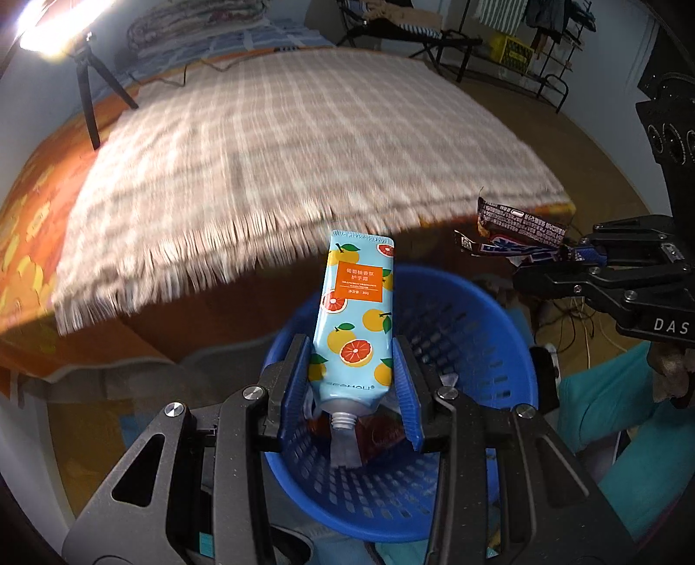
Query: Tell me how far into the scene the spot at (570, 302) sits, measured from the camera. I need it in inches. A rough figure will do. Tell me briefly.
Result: About 22 inches.
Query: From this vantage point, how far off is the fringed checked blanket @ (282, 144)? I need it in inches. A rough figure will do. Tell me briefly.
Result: 9 inches from the camera.
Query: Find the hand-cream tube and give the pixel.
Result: (354, 313)
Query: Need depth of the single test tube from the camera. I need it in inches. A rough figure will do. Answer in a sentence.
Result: This photo doesn't show any single test tube.
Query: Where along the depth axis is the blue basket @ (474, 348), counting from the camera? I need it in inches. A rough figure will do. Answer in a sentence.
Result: It's roughly 11 inches from the lens.
